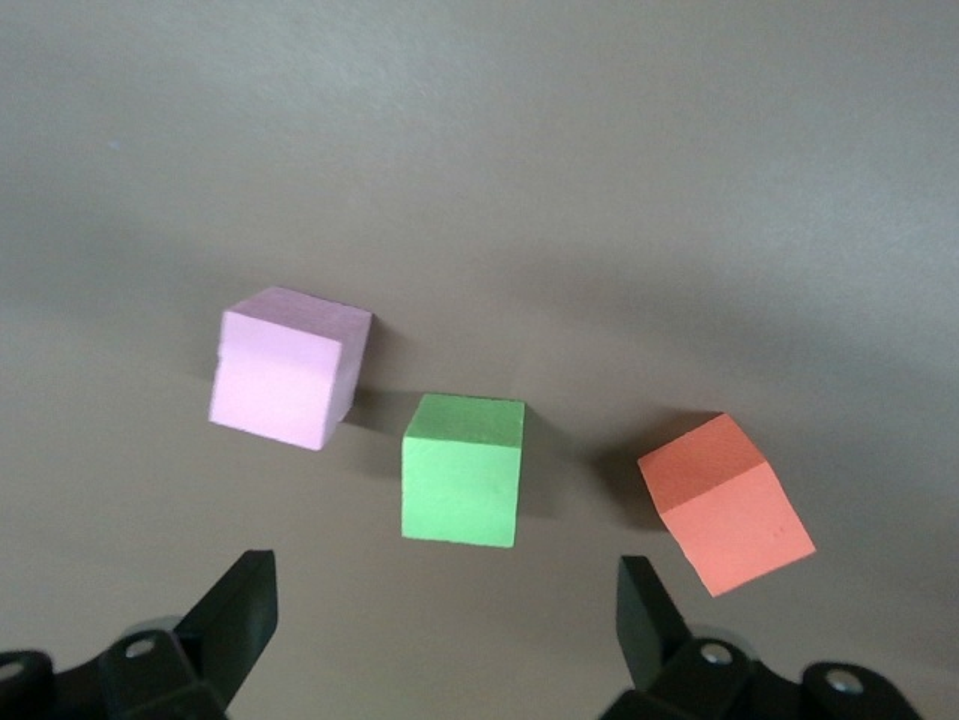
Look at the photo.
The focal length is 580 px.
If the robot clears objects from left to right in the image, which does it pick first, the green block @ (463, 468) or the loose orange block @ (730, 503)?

The green block.

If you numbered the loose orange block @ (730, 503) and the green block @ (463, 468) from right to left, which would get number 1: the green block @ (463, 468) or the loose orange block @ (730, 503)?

The loose orange block.

